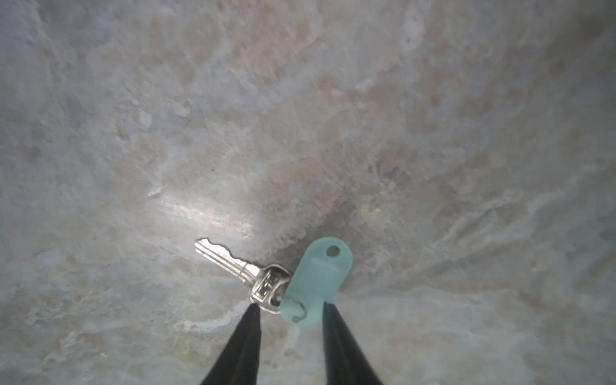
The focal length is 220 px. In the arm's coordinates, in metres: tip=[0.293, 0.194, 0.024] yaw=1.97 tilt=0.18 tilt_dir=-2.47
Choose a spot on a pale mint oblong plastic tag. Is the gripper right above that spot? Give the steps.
Pale mint oblong plastic tag: pixel (320, 274)
Where the gripper would land: (297, 297)
Error right in the picture ~ 0.011 m
Error up in the picture ~ 0.013 m
Picture right, in the arm's axes = (cos(yaw), sin(yaw)) = (cos(1.97), sin(1.97)) = (-0.389, 0.921)
Picture up, in the arm's axes = (-sin(yaw), cos(yaw)) = (-0.921, -0.389)
Move = error right * picture right + error up * picture up = 0.011 * (-0.389, 0.921) + 0.013 * (-0.921, -0.389) = (-0.016, 0.005) m
Target = tip + move = (0.293, 0.194) + (-0.016, 0.005) = (0.277, 0.199) m
Length of the move = sqrt((-0.016)**2 + 0.005**2) = 0.017 m
Lined up (within 0.02 m)? 0.017 < 0.02, so yes
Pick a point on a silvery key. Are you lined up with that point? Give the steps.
Silvery key: pixel (232, 264)
Where the gripper would land: (297, 297)
Error right in the picture ~ -0.032 m
Error up in the picture ~ 0.014 m
Picture right, in the arm's axes = (cos(yaw), sin(yaw)) = (cos(1.97), sin(1.97)) = (-0.389, 0.921)
Picture up, in the arm's axes = (-sin(yaw), cos(yaw)) = (-0.921, -0.389)
Move = error right * picture right + error up * picture up = -0.032 * (-0.389, 0.921) + 0.014 * (-0.921, -0.389) = (0.000, -0.035) m
Target = tip + move = (0.293, 0.194) + (0.000, -0.035) = (0.293, 0.159) m
Length of the move = sqrt(0.000**2 + (-0.035)**2) = 0.035 m
Lined up (within 0.02 m)? 0.035 >= 0.02, so no
